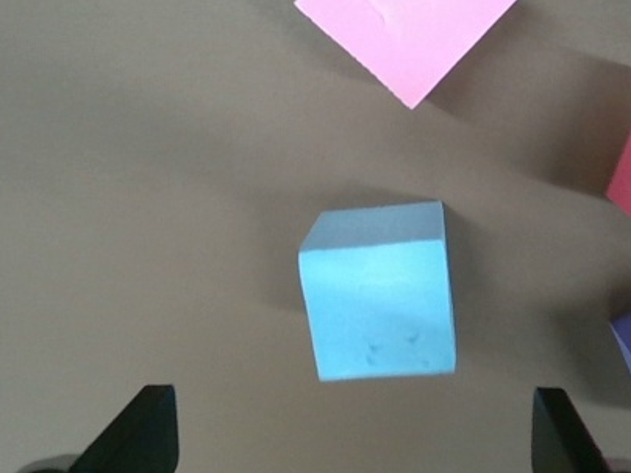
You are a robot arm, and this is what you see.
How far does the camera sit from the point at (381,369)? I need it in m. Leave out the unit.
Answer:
0.261
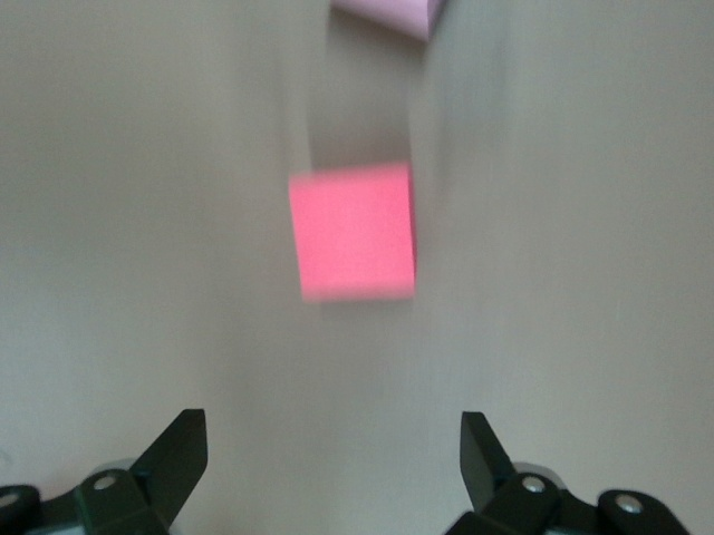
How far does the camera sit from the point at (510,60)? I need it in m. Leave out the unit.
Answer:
0.245
